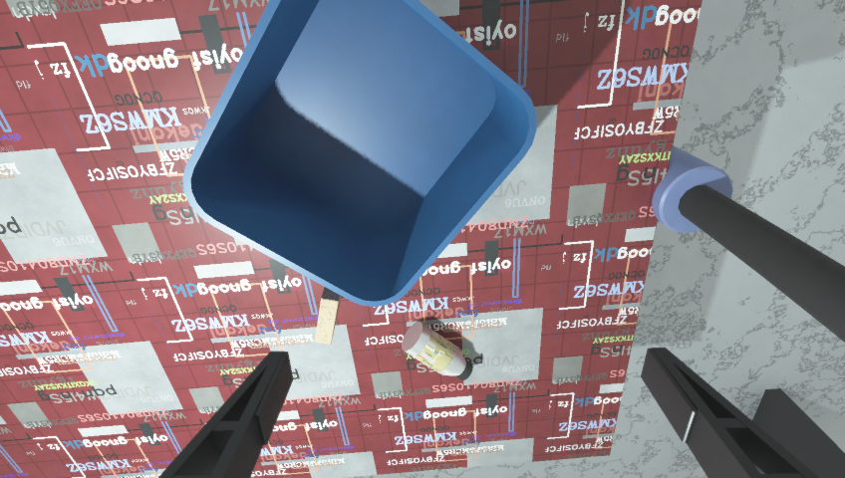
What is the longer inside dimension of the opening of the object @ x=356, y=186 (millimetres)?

237

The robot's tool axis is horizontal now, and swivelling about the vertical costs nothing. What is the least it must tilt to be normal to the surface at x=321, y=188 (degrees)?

90

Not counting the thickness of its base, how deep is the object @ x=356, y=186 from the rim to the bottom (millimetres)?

144

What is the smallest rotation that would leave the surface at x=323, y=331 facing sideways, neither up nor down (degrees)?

90

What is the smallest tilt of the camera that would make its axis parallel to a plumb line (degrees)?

28

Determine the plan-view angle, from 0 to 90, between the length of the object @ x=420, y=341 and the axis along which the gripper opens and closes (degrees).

42

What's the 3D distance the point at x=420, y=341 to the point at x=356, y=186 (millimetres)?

230

